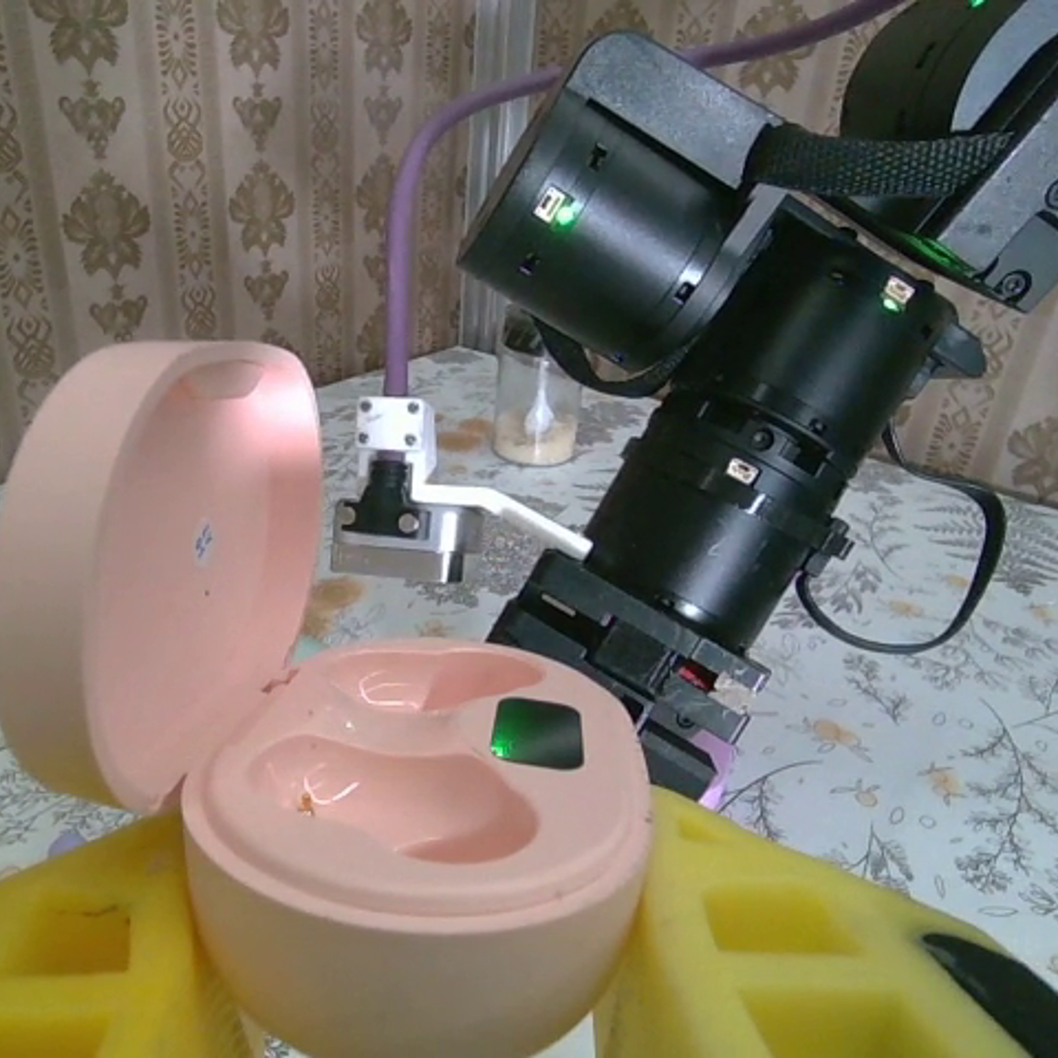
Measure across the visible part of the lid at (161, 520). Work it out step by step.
True size ~ 3.7 cm
Endpoints: (101, 802), (199, 343)
Size in the image = sqrt((199 - 101)**2 + (802 - 343)**2) = 469 px
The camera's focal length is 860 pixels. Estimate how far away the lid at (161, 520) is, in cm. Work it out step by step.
Distance from the camera = focal length * true size / size in the image = 860 * 3.7 / 469 = 6.8 cm
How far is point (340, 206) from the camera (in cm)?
76.4
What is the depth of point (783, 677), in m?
0.43
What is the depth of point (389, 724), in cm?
8.3
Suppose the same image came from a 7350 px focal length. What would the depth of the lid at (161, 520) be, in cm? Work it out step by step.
Distance from the camera = focal length * true size / size in the image = 7350 * 3.7 / 469 = 58.0 cm
